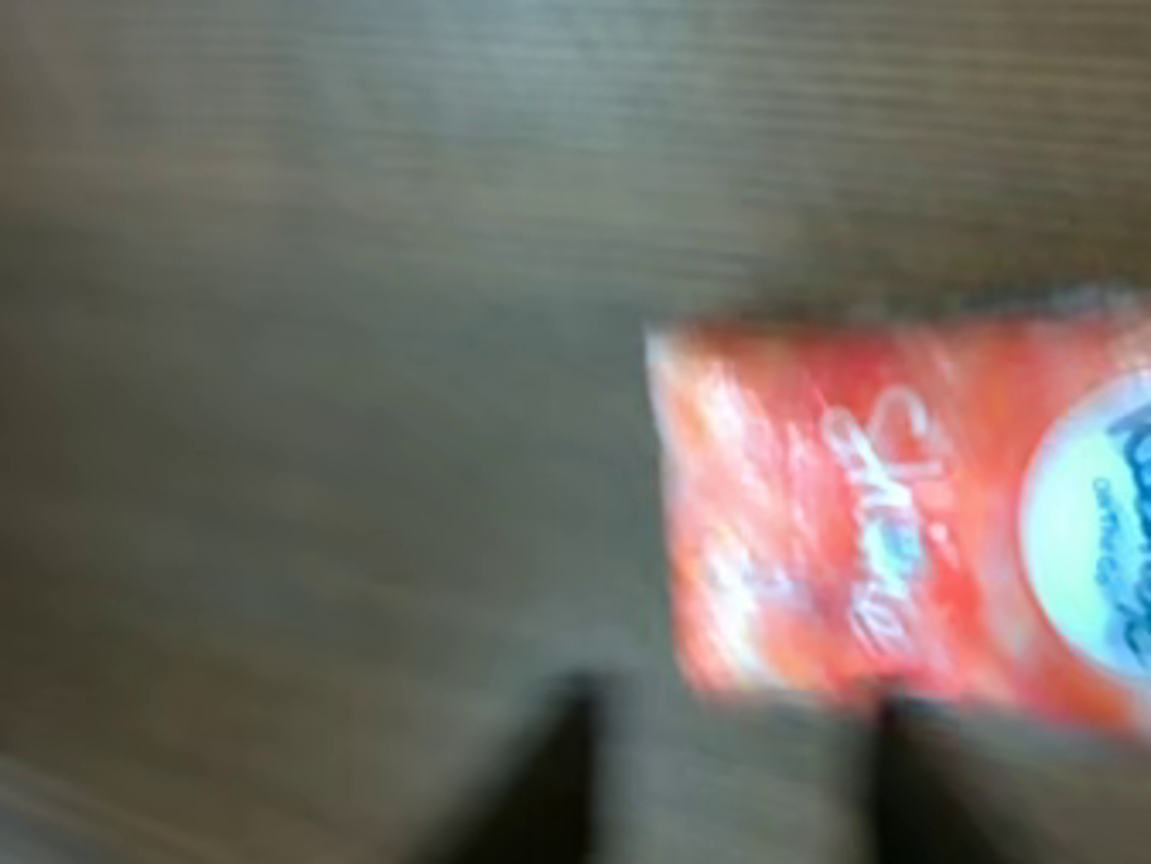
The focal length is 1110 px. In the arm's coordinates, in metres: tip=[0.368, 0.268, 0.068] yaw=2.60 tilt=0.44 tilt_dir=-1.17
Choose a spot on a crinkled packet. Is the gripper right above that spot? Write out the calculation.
Crinkled packet: pixel (964, 479)
Spot straight below the gripper: (869, 531)
Gap right in the image ≈ 0.011 m
Gap up in the image ≈ 0.008 m
Image right, in the arm's axes = (cos(yaw), sin(yaw)) = (cos(2.60), sin(2.60)) = (-0.857, 0.516)
Image up, in the arm's axes = (-sin(yaw), cos(yaw)) = (-0.516, -0.857)
Move = gap right · image right + gap up · image up = 0.011 · (-0.857, 0.516) + 0.008 · (-0.516, -0.857) = (-0.014, -0.001) m
Target = tip + move = (0.368, 0.268) + (-0.014, -0.001) = (0.354, 0.267) m
Distance to move = √((-0.014)² + (-0.001)²) = 0.014 m
Lined up (within 0.02 m)? 0.014 < 0.02, so yes
